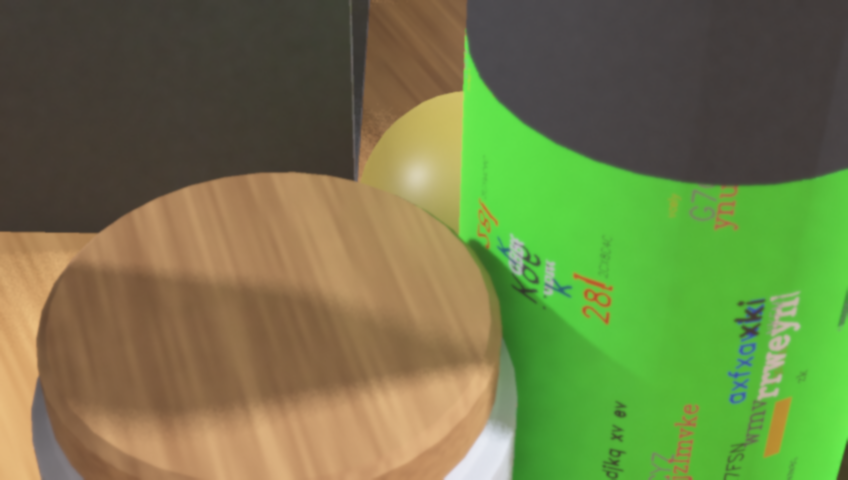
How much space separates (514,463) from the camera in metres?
0.337

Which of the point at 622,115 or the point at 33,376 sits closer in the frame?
the point at 622,115

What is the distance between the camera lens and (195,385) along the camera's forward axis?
0.899 feet

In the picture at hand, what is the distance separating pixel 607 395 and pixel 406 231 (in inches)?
1.94

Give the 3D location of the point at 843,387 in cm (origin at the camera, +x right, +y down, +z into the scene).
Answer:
(8.3, 2.9, 32.1)

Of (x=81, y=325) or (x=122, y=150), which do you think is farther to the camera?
(x=122, y=150)

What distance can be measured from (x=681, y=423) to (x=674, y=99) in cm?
7.6

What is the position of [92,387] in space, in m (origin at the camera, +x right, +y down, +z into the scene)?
(-0.056, 0.025, 0.273)

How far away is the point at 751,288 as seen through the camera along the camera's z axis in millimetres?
285

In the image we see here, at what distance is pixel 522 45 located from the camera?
272 mm

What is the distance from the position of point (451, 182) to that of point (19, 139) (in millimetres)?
135

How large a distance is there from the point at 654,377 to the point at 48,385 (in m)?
0.110

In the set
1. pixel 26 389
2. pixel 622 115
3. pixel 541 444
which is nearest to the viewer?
pixel 622 115

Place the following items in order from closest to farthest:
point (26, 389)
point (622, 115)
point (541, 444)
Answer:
point (622, 115)
point (541, 444)
point (26, 389)

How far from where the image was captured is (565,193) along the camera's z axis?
0.282m

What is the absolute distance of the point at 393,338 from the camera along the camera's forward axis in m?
0.283

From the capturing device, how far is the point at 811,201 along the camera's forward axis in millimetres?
274

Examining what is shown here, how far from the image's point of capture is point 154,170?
477 millimetres

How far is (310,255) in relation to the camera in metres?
0.299

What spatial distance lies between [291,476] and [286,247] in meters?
0.055

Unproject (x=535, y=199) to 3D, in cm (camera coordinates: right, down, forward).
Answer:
(2.0, -0.7, 28.9)

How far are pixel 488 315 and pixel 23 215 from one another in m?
0.242
